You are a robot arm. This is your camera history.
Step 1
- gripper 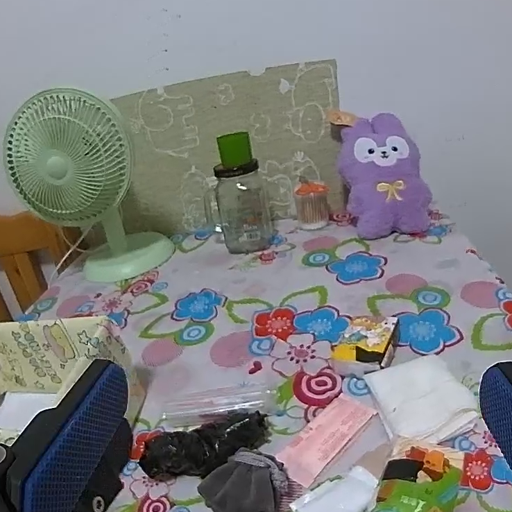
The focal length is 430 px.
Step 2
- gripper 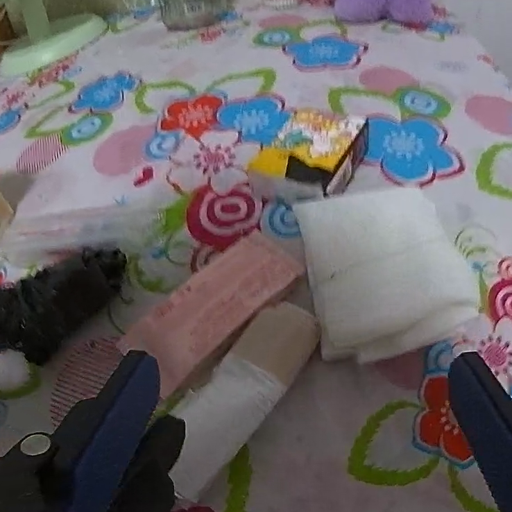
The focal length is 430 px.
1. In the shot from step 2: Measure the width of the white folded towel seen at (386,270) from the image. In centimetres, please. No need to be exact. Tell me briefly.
Roughly 7 cm.
